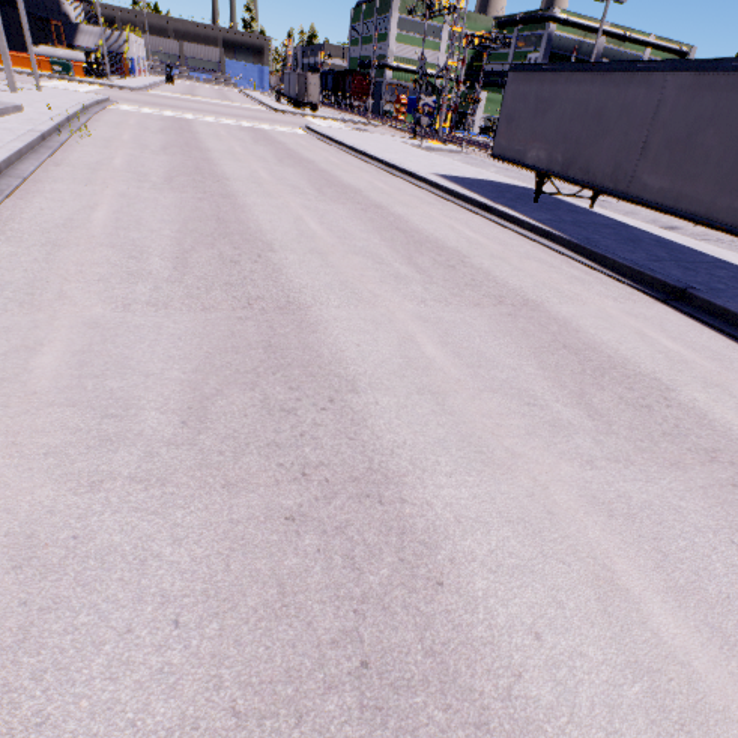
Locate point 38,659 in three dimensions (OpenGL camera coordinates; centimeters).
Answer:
(-151, -134, -225)

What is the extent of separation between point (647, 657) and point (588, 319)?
5.66 meters

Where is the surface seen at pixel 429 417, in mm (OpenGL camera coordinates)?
(564, -451, -4355)

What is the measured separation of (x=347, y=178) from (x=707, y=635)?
1664 centimetres

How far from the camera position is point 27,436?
11.9 feet

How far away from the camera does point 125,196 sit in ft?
34.6

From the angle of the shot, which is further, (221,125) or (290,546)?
(221,125)

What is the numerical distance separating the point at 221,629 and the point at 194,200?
10278mm

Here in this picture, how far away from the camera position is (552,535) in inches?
124

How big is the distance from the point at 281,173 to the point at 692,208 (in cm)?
1153

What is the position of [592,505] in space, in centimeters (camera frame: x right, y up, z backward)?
(172, -105, -347)

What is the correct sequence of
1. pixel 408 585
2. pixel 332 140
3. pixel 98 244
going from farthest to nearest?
1. pixel 332 140
2. pixel 98 244
3. pixel 408 585

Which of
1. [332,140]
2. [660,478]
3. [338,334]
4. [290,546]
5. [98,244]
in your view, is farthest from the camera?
[332,140]

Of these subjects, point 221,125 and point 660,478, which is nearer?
point 660,478

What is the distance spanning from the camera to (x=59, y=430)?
373cm

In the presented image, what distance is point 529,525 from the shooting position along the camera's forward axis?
3.24m

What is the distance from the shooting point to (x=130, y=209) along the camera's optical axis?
380 inches

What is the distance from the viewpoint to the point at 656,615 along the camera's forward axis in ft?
8.68

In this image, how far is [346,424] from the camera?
4.13 meters

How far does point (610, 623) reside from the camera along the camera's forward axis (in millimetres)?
2582

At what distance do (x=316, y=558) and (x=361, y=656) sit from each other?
666 mm

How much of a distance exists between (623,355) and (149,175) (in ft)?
39.1
